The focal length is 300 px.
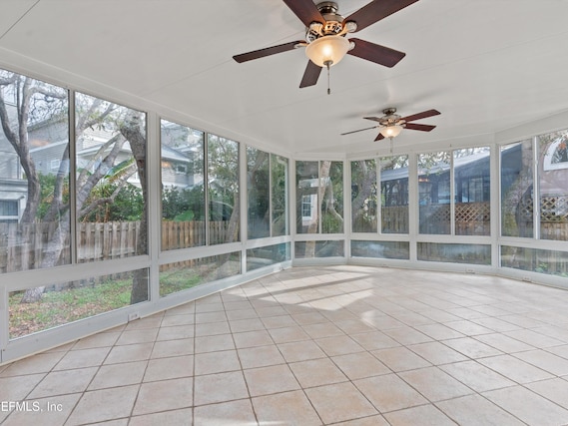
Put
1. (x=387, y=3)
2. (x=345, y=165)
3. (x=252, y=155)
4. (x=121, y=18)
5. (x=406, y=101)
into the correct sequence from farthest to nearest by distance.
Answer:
(x=345, y=165), (x=252, y=155), (x=406, y=101), (x=121, y=18), (x=387, y=3)

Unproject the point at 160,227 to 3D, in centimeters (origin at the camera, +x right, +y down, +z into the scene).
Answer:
(-163, 20, 385)

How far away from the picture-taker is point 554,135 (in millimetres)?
4957

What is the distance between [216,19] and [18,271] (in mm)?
2753

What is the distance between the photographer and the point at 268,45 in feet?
8.24

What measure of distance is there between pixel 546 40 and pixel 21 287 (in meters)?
5.05

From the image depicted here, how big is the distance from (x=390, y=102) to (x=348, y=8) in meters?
2.00

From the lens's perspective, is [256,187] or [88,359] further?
[256,187]

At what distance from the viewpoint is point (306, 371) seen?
240 centimetres

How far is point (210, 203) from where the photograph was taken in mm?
4715

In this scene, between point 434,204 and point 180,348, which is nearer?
point 180,348

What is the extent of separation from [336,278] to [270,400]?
3.80m

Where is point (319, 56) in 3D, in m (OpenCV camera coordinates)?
(0.24, -1.07, 2.06)

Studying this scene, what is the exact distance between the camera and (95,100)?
10.6ft

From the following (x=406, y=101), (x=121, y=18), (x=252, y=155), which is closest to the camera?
(x=121, y=18)

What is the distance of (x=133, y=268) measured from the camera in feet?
11.5

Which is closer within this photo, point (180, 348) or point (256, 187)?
point (180, 348)

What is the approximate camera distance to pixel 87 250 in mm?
3109

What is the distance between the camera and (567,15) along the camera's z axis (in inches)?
90.5

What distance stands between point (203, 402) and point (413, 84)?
142 inches

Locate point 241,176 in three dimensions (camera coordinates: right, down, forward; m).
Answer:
(-0.79, -0.67, 5.39)

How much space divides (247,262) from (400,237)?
3.48 m

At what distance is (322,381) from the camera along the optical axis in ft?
7.40
